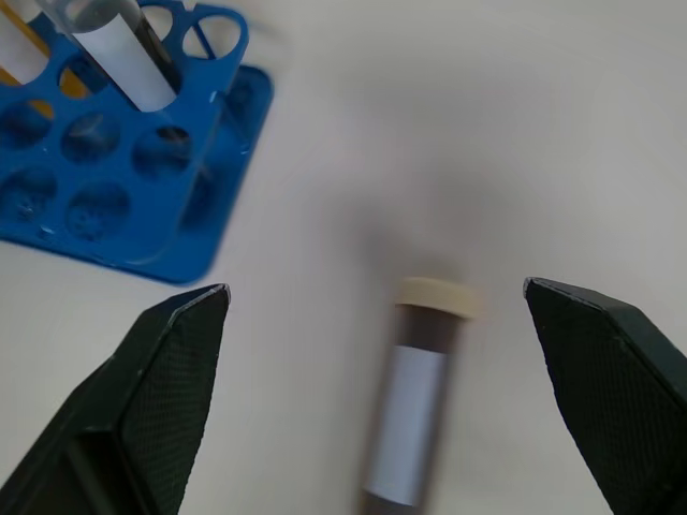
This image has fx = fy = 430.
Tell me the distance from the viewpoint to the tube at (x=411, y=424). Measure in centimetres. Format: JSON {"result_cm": 15.9}
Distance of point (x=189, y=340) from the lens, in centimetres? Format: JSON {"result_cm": 7.7}
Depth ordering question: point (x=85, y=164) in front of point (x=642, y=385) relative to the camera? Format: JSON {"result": false}
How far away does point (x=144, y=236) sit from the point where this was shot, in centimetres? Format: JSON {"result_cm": 17.0}
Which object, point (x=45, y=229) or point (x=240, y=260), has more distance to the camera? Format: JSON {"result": "point (x=240, y=260)"}
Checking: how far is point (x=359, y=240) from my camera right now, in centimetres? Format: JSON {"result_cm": 20.6}
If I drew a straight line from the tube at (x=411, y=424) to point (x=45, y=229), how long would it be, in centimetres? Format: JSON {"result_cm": 16.7}
